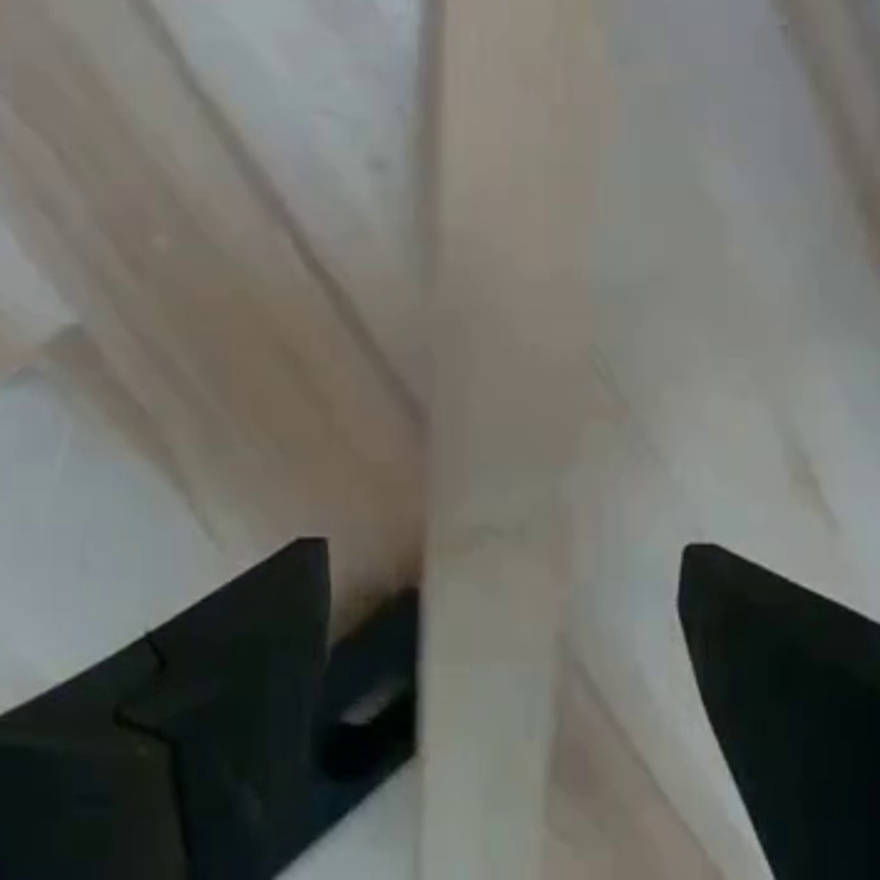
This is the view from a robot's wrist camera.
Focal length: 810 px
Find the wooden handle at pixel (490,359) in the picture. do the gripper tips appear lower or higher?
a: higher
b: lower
b
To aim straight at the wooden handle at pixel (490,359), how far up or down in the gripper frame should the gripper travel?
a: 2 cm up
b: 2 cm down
a
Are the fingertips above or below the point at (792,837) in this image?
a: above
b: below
a
